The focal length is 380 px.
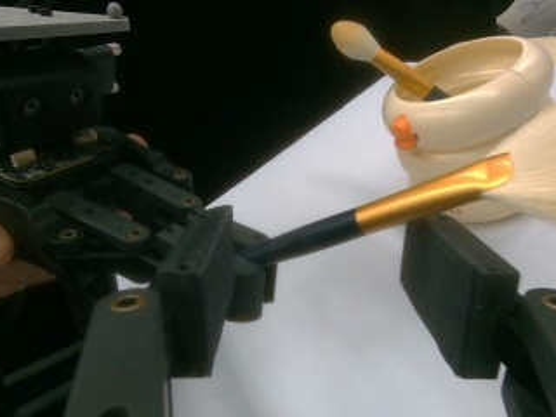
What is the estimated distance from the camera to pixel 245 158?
24.85 inches

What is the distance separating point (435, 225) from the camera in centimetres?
8.8

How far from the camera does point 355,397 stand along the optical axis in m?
0.216

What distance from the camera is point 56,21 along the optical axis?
15.5 cm

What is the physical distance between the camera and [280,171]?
0.474 metres

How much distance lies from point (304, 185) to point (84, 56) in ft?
0.910

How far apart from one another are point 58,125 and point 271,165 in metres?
0.342

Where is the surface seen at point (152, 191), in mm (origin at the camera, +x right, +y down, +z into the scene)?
(-55, -7, 165)

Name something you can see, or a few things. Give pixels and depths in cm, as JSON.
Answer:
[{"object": "brush", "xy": [438, 197], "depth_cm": 7.8}]

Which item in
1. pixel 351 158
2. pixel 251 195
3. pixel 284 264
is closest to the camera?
pixel 284 264

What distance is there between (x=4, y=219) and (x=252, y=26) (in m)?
0.613

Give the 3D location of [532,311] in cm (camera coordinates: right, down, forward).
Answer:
(4.5, 1.8, 6.5)

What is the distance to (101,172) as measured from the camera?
17.6 centimetres

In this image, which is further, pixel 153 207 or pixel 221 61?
pixel 221 61

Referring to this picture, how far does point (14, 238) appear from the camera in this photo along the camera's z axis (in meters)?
0.154

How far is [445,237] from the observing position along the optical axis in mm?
83

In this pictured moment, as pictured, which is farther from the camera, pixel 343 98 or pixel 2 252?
pixel 343 98

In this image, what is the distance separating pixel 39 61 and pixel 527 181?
7.11 inches
